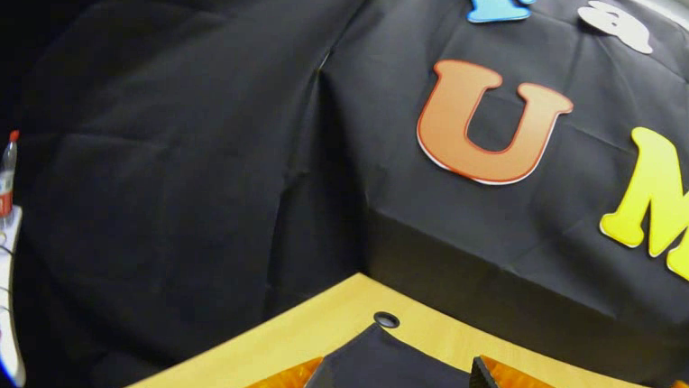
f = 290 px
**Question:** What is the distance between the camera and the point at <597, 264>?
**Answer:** 15.2 inches

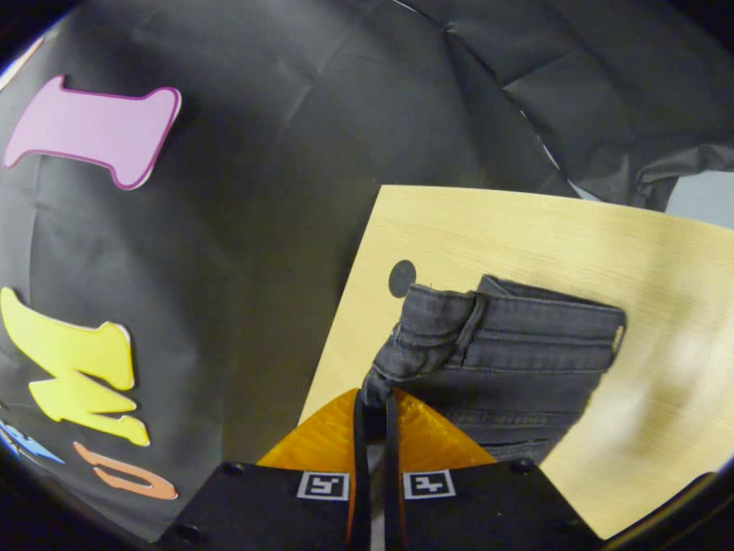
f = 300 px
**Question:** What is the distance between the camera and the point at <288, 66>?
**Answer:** 12.4 inches

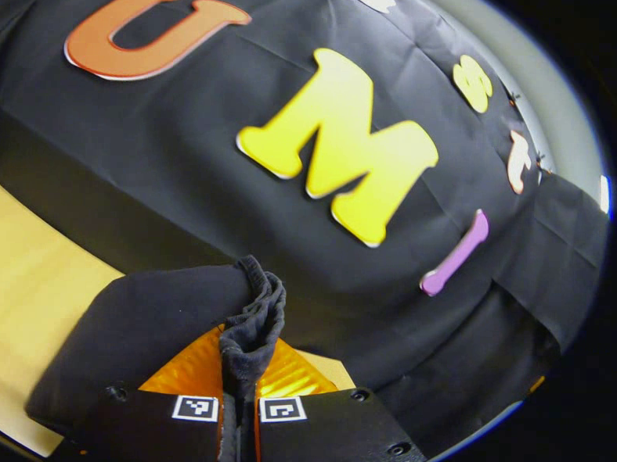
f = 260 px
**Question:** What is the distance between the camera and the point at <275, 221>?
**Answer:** 17.1 inches

